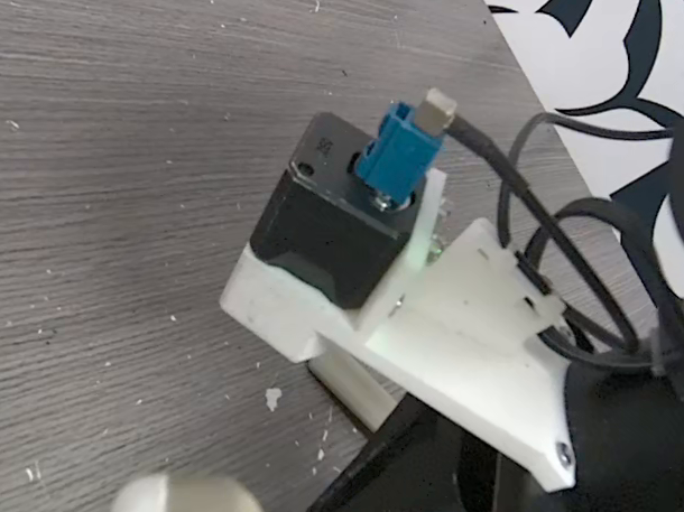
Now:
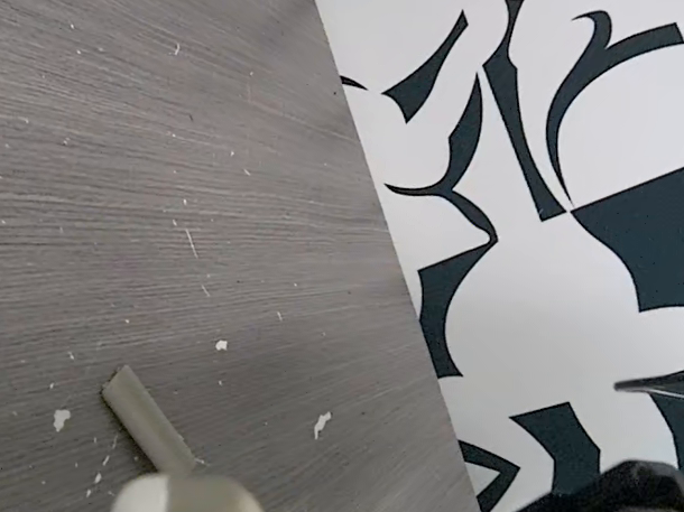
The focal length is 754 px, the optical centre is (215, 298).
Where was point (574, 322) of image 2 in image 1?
out of view
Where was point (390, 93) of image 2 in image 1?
[546, 10]
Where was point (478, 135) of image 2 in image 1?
[659, 29]
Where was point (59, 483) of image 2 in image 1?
[284, 464]
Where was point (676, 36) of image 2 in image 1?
out of view
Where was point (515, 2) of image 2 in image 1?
out of view
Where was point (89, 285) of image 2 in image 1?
hidden
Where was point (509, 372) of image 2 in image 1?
out of view
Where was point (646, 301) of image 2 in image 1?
out of view
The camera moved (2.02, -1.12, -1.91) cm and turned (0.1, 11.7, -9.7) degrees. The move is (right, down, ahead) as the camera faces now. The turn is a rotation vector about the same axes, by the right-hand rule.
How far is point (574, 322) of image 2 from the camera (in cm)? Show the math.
In image 1: out of view, so can't triangulate
Depth by eye ≈ 73.2 cm
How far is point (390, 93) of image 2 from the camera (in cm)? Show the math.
In image 1: (546, 10)
Lens distortion: small, but non-square pixels can throw off triangulation
Depth by eye ≈ 81.8 cm
